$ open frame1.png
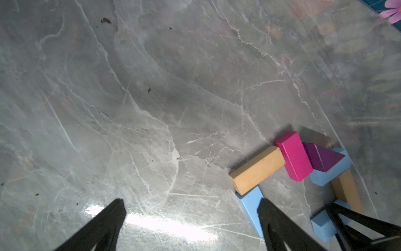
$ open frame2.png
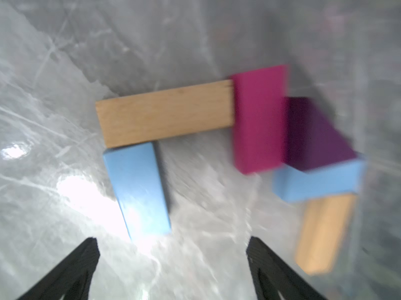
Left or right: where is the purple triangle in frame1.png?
right

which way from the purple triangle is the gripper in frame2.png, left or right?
left

